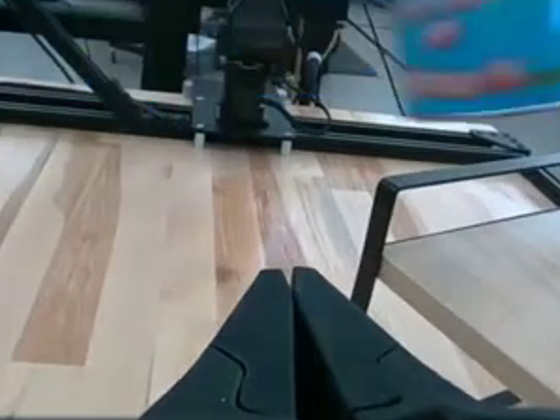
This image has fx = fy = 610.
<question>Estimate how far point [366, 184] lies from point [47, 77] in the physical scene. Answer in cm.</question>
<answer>47</answer>
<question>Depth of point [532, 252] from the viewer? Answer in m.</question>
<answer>0.29</answer>
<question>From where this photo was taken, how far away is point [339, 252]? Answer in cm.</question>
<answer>55</answer>
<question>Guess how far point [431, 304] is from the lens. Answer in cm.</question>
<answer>25</answer>
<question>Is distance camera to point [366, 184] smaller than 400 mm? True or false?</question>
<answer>False.</answer>
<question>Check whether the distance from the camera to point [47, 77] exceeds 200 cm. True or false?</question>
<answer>False.</answer>
